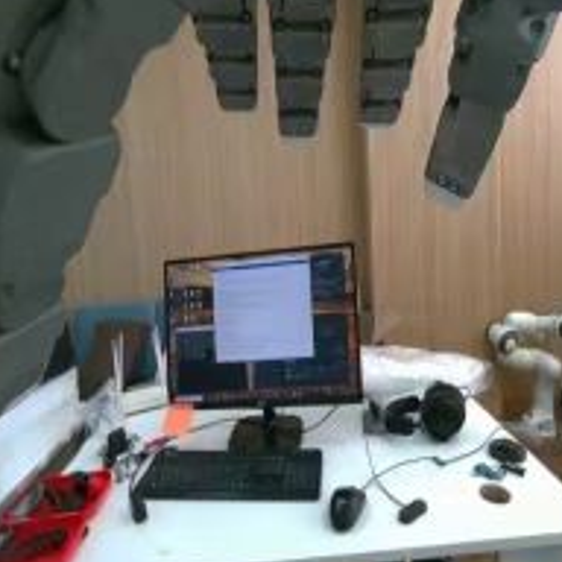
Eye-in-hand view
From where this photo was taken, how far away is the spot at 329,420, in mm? I'd say 1192 millimeters.
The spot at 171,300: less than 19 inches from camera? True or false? false
